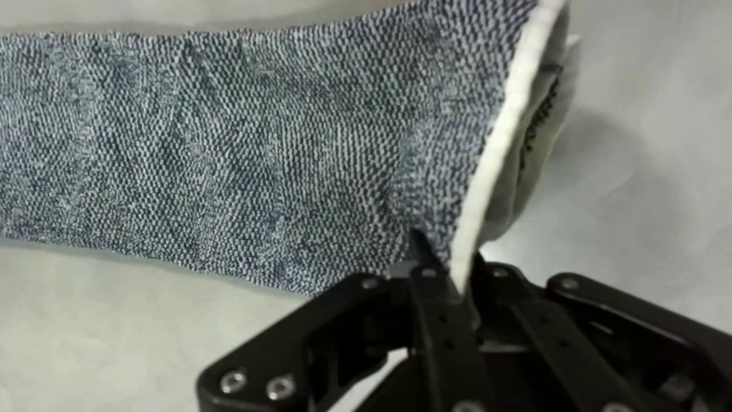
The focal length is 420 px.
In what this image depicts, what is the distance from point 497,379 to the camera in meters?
0.087

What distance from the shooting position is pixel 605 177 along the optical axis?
0.240m

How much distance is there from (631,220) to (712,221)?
0.042 m

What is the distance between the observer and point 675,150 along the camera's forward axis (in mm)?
231

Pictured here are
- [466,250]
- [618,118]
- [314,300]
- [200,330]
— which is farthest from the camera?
[200,330]

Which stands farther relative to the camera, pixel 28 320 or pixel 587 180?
pixel 28 320

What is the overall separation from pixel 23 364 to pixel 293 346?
0.365 meters

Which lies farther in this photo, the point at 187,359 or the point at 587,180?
the point at 187,359

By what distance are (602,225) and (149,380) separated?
33.5cm

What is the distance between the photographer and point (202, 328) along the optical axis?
30.3cm

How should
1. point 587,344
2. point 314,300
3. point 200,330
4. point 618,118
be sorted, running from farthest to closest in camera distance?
point 200,330, point 618,118, point 314,300, point 587,344

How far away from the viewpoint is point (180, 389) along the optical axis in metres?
0.317

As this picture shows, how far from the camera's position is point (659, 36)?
21.9cm

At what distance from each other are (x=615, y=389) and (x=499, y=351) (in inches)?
1.11

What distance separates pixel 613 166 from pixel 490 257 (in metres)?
0.087

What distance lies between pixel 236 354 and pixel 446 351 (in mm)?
45

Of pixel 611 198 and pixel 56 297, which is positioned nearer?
pixel 611 198

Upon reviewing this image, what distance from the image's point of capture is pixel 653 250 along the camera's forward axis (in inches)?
9.67

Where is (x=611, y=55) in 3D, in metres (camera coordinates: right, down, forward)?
(0.130, -0.081, 0.225)

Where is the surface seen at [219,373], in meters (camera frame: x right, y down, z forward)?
(-0.030, 0.034, 0.086)

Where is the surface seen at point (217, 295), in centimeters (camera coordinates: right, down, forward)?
(-10.6, 6.2, 29.6)

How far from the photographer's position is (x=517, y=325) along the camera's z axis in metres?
0.098

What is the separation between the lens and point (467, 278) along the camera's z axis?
133 millimetres
